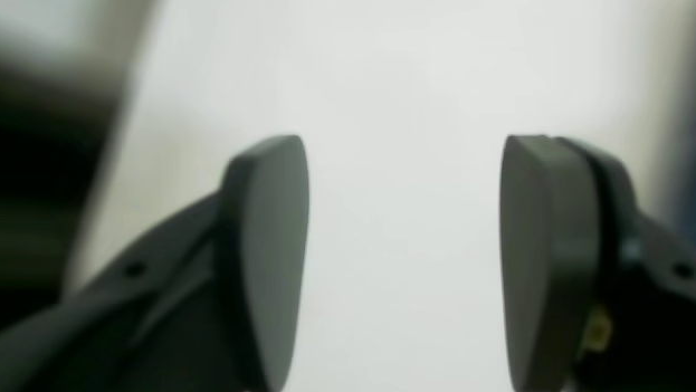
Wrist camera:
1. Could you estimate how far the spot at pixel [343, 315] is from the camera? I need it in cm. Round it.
The camera is 24 cm from the spot at pixel [343, 315].
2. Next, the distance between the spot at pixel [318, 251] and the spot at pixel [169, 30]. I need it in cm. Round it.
That's roughly 14 cm.
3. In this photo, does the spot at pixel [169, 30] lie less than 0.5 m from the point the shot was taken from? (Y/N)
Y.
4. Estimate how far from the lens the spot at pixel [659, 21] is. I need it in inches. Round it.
I'd say 8 in.
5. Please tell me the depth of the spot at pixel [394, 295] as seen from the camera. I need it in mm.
233 mm or so.
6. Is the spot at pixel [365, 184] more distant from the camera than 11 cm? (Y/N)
Y.
